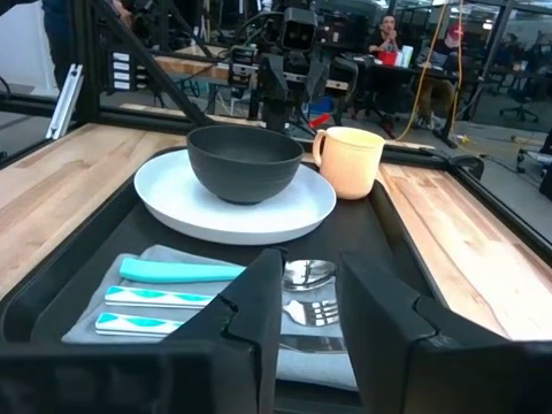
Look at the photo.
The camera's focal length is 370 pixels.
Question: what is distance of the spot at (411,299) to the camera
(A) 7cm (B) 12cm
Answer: A

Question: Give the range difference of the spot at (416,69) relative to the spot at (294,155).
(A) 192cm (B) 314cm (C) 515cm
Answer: B

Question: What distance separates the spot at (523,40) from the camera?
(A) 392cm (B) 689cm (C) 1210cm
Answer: A

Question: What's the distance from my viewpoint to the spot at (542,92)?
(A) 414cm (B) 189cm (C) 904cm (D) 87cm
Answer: A

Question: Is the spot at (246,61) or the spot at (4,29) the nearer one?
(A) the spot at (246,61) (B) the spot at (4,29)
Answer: A

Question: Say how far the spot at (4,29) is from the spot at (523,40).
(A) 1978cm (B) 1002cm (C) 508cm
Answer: C

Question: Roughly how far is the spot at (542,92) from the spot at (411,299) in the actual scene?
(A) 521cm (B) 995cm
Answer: A

